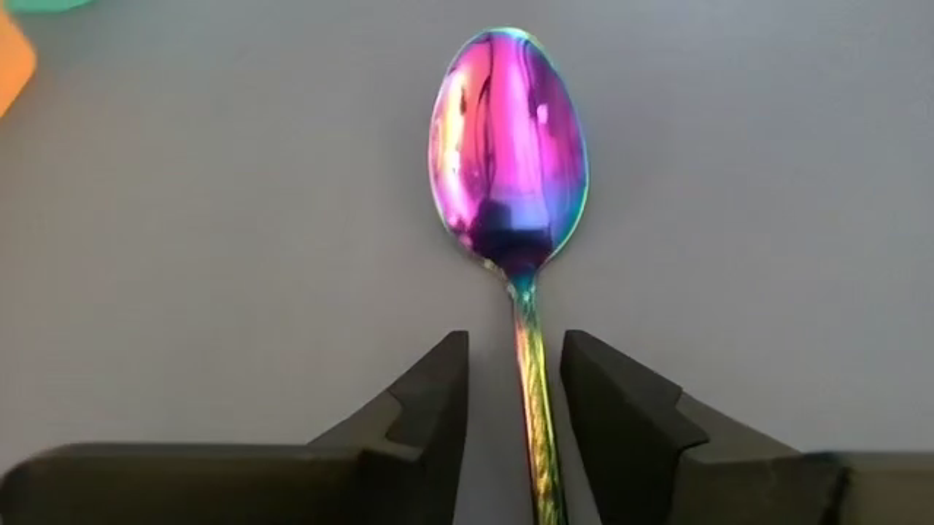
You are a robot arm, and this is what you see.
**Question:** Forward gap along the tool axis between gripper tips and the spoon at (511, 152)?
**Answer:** 1.4 centimeters.

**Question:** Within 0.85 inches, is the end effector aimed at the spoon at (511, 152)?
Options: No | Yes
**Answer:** No

